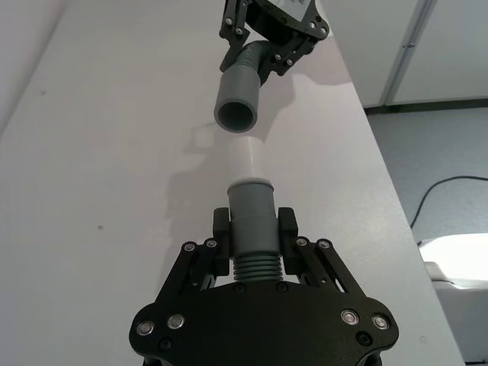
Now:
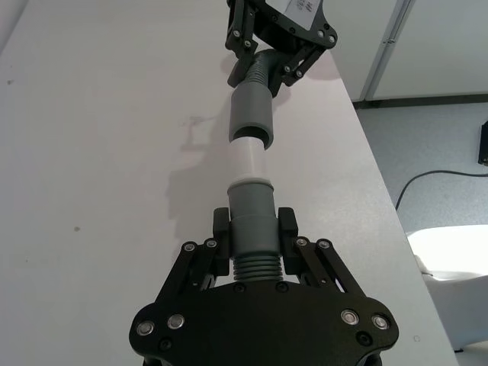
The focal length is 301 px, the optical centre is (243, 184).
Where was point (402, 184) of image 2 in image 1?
[423, 190]
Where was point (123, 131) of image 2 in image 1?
[142, 138]
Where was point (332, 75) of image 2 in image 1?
[342, 80]
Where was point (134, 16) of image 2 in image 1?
[155, 30]
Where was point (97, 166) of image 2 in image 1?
[118, 170]
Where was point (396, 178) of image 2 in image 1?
[418, 183]
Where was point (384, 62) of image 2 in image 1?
[404, 67]
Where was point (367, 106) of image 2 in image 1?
[387, 111]
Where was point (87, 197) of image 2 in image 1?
[108, 199]
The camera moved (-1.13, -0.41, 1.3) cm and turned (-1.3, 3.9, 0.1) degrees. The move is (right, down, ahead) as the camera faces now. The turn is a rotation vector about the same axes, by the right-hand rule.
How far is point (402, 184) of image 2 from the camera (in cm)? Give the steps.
Same point in image 1: (423, 190)
Lens distortion: small
Corrected for the turn = (423, 190) rotated by (1.3, -3.9, -0.1) degrees = (396, 183)
Shift in x = 396 − 402 = -6 px, too small to triangulate
Depth by eye ≈ 101.9 cm
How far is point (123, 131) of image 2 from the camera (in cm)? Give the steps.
Same point in image 1: (142, 138)
Lens distortion: small
Corrected for the turn = (142, 138) rotated by (1.3, -3.9, -0.1) degrees = (118, 130)
Shift in x = 118 − 123 = -5 px, too small to triangulate
Depth by eye ≈ 36.6 cm
